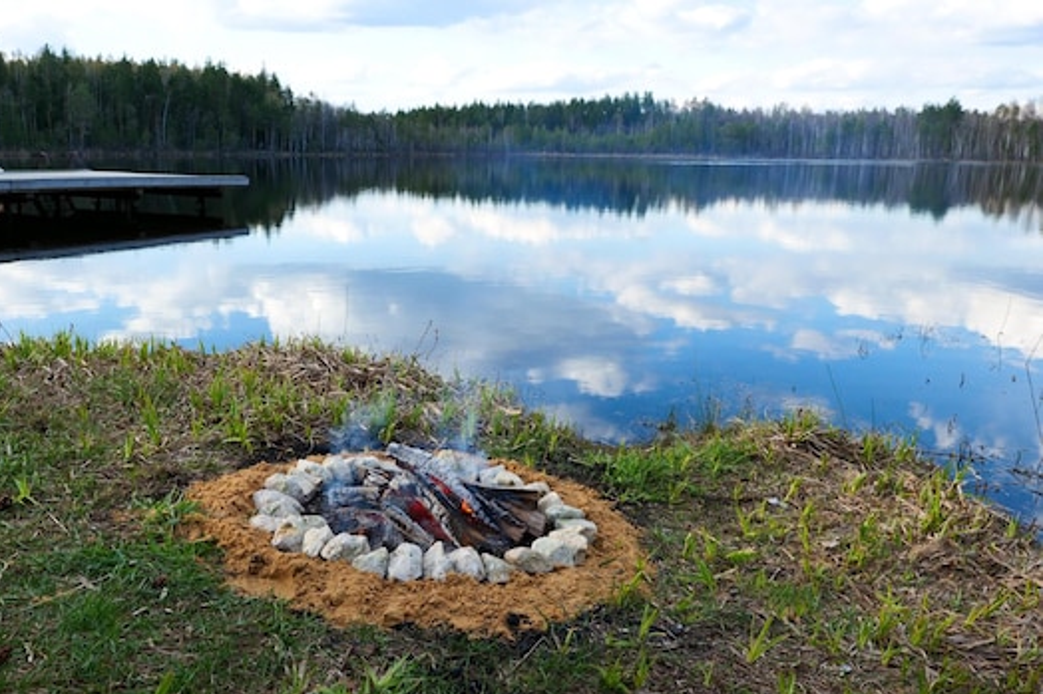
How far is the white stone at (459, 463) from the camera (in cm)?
483.8
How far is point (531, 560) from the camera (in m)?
3.814
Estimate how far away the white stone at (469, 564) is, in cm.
373.1
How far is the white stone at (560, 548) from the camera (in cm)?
388.9
